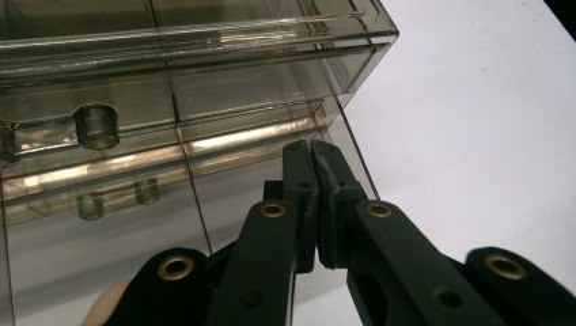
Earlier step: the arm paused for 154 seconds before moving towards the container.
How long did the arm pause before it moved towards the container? 154 seconds
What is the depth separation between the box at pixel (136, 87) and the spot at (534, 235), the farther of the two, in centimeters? about 13.2cm
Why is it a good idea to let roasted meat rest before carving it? Resting helps the meat keep more of its juices when it is cut.
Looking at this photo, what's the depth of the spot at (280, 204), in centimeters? about 7.7cm
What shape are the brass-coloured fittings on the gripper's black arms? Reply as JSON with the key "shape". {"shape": "round"}
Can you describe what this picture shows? A black gripper with its jaws together is in front of a clear plastic container or organiser on a white surface.
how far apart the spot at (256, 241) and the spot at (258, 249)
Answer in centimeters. about 0.3cm
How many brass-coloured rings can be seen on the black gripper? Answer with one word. Four
